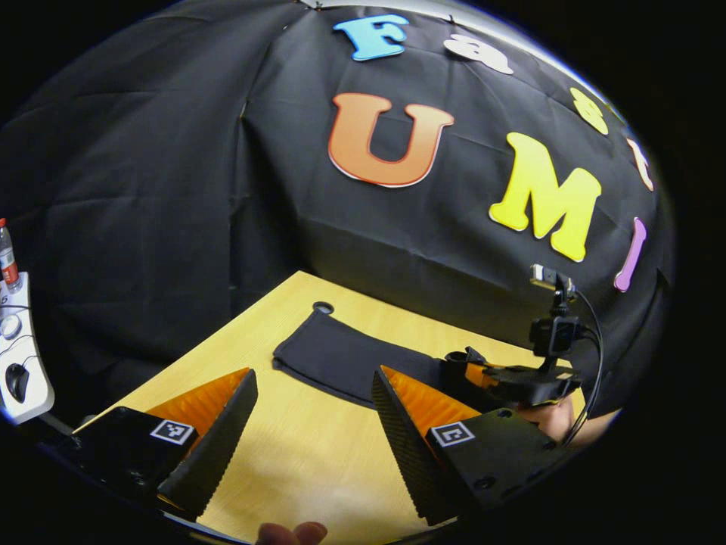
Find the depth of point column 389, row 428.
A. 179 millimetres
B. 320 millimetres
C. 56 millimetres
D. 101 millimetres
D
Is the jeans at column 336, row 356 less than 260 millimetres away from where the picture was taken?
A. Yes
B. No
B
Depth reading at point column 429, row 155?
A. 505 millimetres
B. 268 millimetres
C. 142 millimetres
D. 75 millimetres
A
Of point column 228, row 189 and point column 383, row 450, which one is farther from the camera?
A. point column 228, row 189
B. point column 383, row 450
A
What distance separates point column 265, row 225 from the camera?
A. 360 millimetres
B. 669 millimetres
B
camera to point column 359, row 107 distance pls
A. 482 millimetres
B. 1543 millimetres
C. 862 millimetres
A
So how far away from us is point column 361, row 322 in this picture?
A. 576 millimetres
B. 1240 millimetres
A
